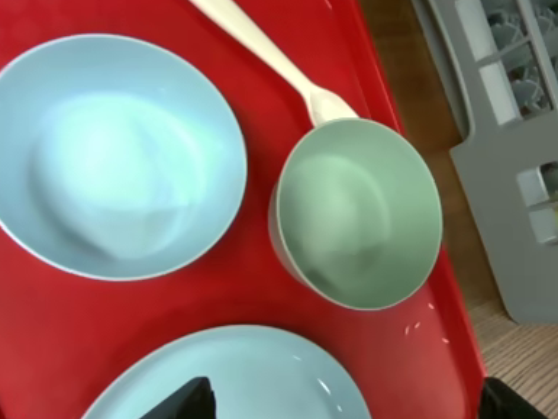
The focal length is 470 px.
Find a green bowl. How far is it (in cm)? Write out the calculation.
Location: (357, 210)
Opposite edges: (320, 293), (399, 135)
Span in pixels = √((399 − 320)² + (293 − 135)²) = 177 px
Real span ≈ 11.7 cm
Depth = focal length × real span / span in pixels = 470 × 11.7 / 177 = 31.1 cm
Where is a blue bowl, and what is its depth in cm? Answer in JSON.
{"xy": [103, 155], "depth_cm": 25.8}
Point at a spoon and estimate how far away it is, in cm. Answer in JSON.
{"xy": [254, 45], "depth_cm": 30.5}
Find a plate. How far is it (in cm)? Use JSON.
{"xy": [248, 399], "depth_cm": 28.1}
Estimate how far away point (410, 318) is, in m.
0.353
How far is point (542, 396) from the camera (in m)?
0.418
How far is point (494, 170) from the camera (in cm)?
36.9
